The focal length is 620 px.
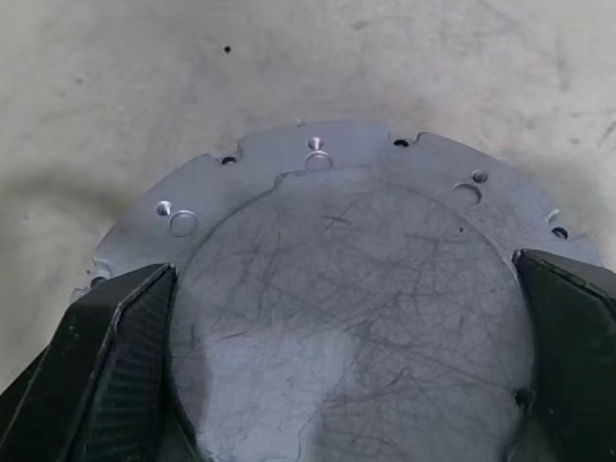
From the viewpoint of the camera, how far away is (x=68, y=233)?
138 mm

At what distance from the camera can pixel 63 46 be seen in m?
0.163

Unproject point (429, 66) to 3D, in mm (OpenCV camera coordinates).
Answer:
(33, -44, 167)

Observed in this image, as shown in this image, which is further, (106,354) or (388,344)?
(388,344)

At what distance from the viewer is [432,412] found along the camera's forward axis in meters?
0.090

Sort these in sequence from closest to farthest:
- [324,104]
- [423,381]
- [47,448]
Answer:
[47,448] → [423,381] → [324,104]

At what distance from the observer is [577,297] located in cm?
8.6

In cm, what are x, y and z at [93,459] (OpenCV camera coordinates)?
(-2.3, 2.4, 6.5)

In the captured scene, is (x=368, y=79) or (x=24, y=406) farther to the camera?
(x=368, y=79)

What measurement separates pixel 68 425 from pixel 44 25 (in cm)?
13.6

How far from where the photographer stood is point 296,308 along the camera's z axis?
3.89 inches

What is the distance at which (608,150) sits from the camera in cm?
15.8

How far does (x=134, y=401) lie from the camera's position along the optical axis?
80 mm

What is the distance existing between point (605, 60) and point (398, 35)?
2.25 inches

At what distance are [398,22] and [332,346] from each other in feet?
0.365

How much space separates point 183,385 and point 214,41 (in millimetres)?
105

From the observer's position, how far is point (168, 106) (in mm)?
156

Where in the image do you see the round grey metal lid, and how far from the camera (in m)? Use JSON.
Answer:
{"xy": [348, 357], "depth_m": 0.094}
